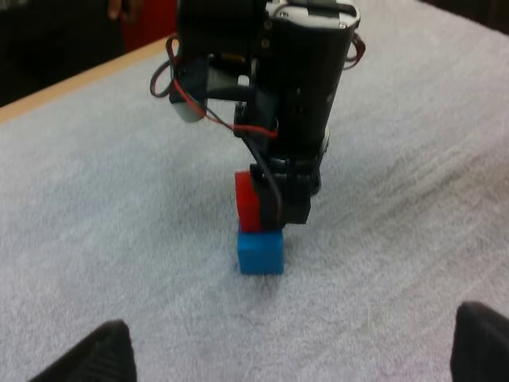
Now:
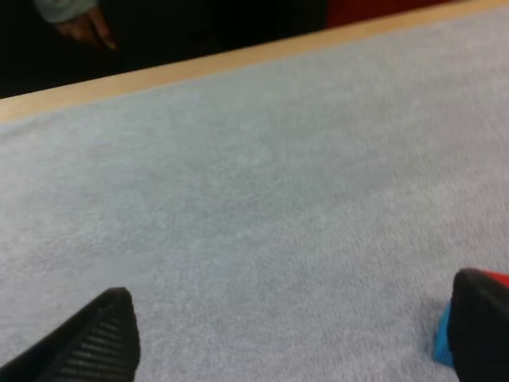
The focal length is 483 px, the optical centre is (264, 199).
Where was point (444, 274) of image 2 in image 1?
hidden
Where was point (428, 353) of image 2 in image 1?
[234, 255]
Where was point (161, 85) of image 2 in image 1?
out of view
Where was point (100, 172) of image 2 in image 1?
out of view
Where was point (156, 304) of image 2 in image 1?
out of view
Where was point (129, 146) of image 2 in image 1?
out of view
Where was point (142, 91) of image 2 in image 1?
out of view
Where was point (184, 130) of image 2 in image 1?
out of view
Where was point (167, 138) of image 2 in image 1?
out of view
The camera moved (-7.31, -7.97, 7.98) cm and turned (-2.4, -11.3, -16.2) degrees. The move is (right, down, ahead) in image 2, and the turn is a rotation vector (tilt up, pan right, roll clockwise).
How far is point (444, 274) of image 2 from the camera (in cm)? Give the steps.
In image 1: hidden, so can't triangulate
Depth ≈ 40.7 cm
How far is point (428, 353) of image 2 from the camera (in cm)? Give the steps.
In image 1: (234, 255)
Lens distortion: small
With the camera's turn undone = (234, 255) rotated by (2.4, 11.3, 16.2) degrees = (317, 238)
Parallax in y = 238 - 353 = -115 px
Pixels from centre = 238 - 199 = 39 px
Depth = (focal length × move down - pixels from centre × move ahead) / parallax = (483 × (-7.97) - 39 × 7.98) / (-115) = (-3849.51 - 311.22) / (-115) = -4160.73 / (-115) = 36.2 cm
